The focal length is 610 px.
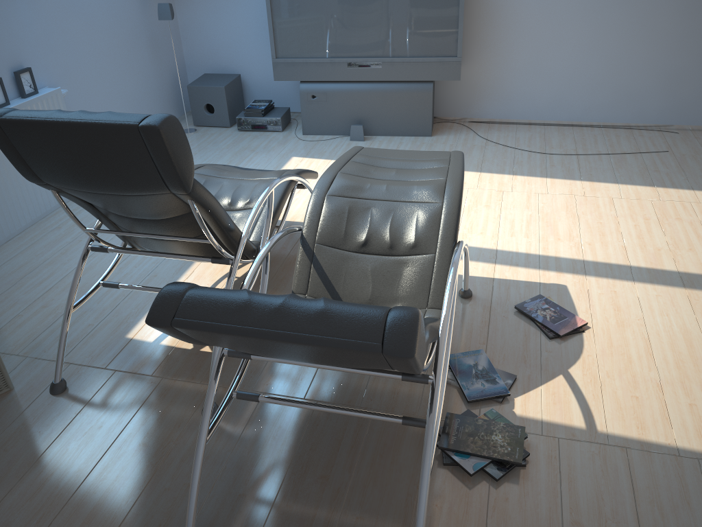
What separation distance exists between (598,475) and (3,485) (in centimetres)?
224

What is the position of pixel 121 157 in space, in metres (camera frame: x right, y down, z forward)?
(-0.83, -0.38, 2.20)

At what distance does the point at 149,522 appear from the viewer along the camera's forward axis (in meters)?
2.15

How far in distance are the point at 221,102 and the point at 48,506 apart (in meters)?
4.44

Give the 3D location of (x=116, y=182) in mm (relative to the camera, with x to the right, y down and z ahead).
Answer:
(-891, -307, 2314)

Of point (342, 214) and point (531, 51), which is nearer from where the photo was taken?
point (342, 214)

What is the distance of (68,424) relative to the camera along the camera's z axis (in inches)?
102

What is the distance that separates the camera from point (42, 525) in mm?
2160

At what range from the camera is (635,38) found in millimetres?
5161

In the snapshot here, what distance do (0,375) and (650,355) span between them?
2.97m

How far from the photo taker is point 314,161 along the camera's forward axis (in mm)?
5138

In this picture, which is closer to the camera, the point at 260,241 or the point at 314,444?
the point at 314,444

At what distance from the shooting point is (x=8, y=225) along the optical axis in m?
4.09

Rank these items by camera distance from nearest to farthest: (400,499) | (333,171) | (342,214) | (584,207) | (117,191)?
1. (400,499)
2. (117,191)
3. (342,214)
4. (333,171)
5. (584,207)

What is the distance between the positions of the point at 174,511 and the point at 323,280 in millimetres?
1099

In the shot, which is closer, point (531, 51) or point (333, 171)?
point (333, 171)

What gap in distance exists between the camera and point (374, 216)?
9.21 feet

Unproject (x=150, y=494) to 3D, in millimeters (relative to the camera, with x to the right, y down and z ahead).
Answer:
(-744, 856, 2256)

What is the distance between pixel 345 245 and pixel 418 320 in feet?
4.18

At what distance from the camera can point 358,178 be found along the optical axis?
2.98 meters

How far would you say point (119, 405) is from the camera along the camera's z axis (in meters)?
2.67

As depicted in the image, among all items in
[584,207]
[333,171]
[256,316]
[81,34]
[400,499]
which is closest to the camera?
[256,316]

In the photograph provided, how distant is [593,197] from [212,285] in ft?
8.83
